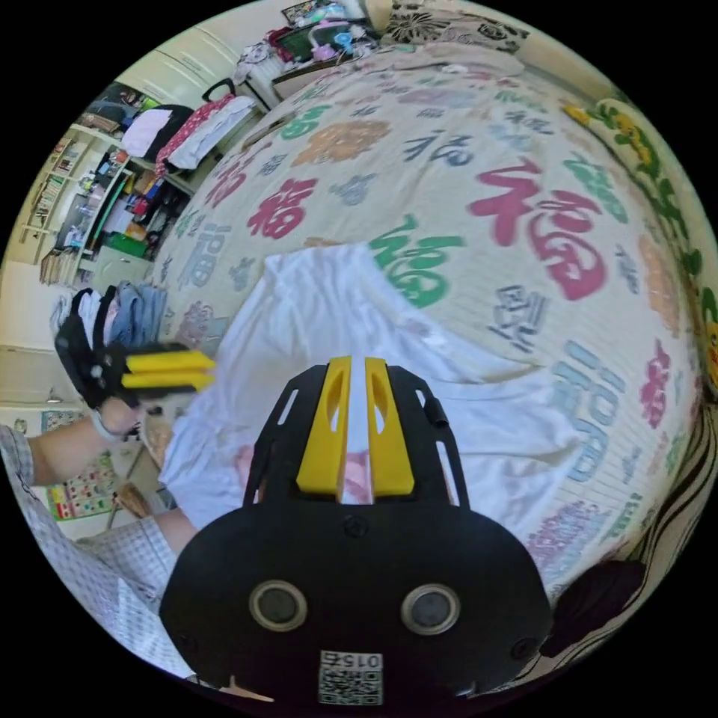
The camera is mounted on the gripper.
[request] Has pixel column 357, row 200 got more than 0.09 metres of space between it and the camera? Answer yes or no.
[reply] Yes.
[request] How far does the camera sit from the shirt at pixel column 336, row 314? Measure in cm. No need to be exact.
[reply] Maybe 21 centimetres.
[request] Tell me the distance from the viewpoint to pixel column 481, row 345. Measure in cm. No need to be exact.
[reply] Its depth is about 17 centimetres.
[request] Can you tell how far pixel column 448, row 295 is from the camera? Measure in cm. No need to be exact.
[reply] I'd say 18 centimetres.
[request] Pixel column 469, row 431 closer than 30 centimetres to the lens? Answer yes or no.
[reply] Yes.
